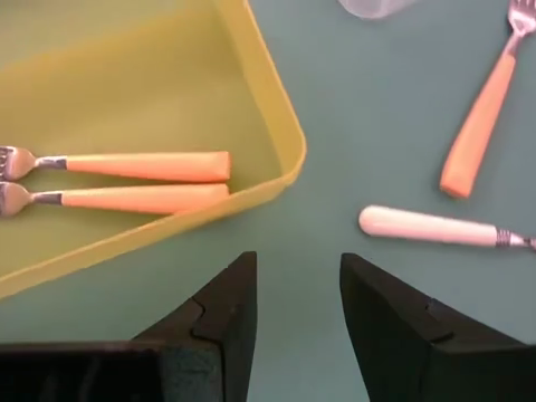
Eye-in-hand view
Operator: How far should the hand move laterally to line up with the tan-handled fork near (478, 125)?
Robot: 12.9 cm to the right
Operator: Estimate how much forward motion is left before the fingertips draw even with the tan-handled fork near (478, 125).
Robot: 14.5 cm
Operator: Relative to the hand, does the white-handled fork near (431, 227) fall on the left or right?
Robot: right
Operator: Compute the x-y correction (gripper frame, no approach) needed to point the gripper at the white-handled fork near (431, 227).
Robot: 9.3 cm to the right; 3.6 cm down
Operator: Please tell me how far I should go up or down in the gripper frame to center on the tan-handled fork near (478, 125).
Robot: 2.3 cm up
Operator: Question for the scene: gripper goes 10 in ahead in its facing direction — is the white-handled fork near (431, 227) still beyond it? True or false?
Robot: false
